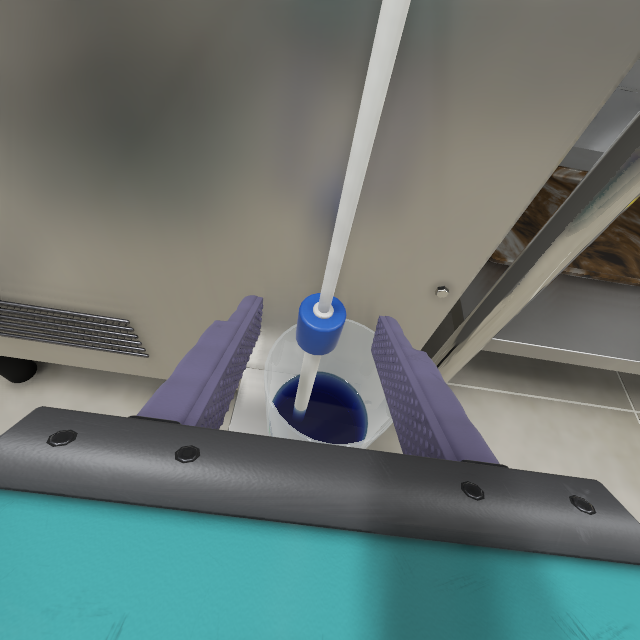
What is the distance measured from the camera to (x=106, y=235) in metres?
0.251

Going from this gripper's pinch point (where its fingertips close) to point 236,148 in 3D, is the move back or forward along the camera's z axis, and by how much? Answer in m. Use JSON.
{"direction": "back", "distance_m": 0.021}

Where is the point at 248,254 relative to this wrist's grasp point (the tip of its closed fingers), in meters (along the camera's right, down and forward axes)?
(-0.052, -0.051, 0.044)

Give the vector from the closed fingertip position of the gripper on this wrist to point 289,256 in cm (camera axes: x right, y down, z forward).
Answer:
(-2.1, -4.9, 4.2)

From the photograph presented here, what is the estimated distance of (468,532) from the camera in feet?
0.203

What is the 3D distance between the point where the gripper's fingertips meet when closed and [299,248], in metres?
0.065

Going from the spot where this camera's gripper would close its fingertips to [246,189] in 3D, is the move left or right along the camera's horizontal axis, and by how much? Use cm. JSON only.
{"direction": "left", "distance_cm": 4.4}

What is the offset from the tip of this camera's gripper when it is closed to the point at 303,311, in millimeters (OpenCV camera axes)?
(-9, -8, -12)

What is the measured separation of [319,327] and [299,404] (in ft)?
0.442

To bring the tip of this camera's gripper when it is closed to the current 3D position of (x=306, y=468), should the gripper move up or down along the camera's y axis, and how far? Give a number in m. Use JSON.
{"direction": "down", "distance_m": 0.027}

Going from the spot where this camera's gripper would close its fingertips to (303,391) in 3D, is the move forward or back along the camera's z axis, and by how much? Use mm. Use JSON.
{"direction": "forward", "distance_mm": 73}

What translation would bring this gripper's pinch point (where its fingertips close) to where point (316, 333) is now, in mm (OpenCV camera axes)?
(-1, 5, -14)

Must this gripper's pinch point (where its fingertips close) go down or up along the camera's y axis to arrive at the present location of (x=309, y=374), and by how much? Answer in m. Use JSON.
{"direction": "down", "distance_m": 0.037}

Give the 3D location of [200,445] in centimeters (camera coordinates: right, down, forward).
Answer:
(-2.5, 2.6, 7.1)

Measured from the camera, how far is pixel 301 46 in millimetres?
148

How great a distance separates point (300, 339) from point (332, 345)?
0.065 ft

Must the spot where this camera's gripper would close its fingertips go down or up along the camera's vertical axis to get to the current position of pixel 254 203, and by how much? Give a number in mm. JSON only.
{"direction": "up", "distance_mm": 76}

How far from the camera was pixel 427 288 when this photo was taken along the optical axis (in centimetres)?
26.3

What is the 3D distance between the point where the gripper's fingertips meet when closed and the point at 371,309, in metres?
0.095

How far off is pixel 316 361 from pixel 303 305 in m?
0.055
